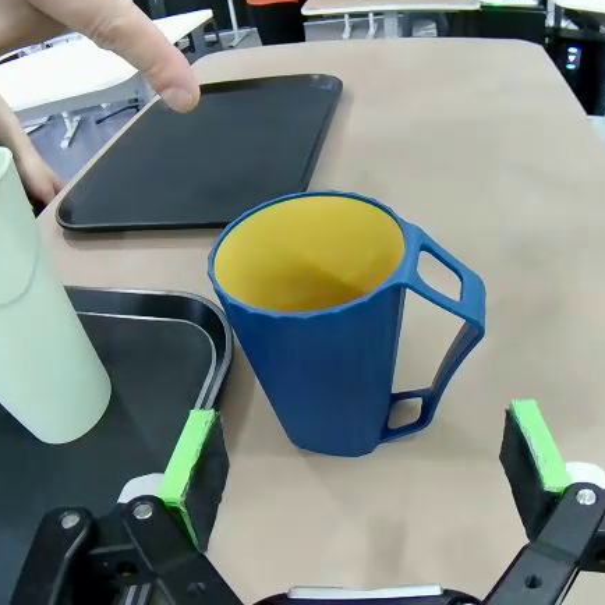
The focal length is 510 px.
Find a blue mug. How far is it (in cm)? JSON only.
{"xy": [311, 271], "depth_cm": 24.4}
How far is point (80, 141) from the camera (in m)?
2.796
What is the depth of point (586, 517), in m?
0.085
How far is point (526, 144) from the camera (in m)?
0.487
